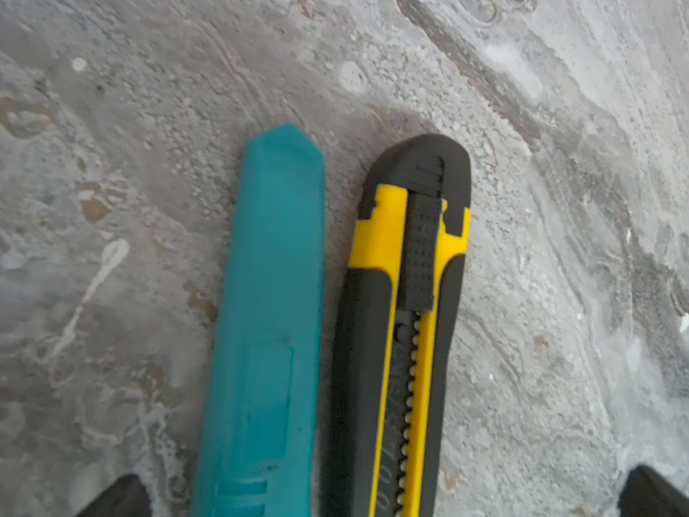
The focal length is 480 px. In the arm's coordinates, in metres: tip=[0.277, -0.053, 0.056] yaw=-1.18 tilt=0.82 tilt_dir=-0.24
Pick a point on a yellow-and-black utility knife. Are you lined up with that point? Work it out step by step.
Yellow-and-black utility knife: at (404, 276)
Going straight down, the gripper lands at: (304, 455)
Error right in the picture: about 0.029 m
Error up in the picture: about 0.043 m
Picture right, in the arm's axes = (cos(yaw), sin(yaw)) = (cos(-1.18), sin(-1.18)) = (0.381, -0.925)
Picture up, in the arm's axes = (-sin(yaw), cos(yaw)) = (0.925, 0.381)
Move = error right * picture right + error up * picture up = 0.029 * (0.381, -0.925) + 0.043 * (0.925, 0.381) = (0.051, -0.010) m
Target = tip + move = (0.277, -0.053) + (0.051, -0.010) = (0.328, -0.063) m
Distance to move = sqrt(0.051^2 + (-0.010)^2) = 0.052 m
Lined up (within 0.02 m)? 0.052 >= 0.02, so no
